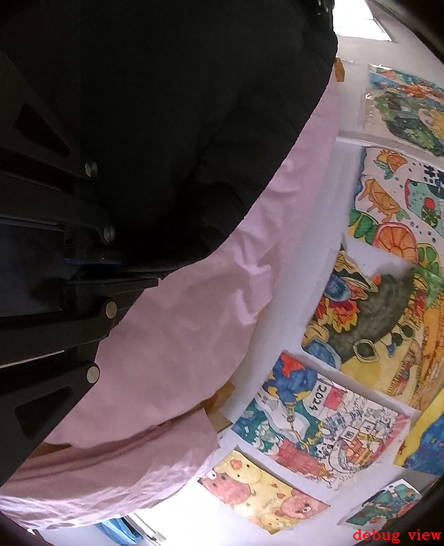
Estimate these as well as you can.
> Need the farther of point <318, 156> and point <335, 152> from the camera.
Point <335, 152>
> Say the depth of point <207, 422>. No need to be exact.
13 inches
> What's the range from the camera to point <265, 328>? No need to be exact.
18 inches
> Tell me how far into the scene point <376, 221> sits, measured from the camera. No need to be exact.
13 inches
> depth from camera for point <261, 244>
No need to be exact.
12 inches
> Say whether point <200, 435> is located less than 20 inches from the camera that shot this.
Yep
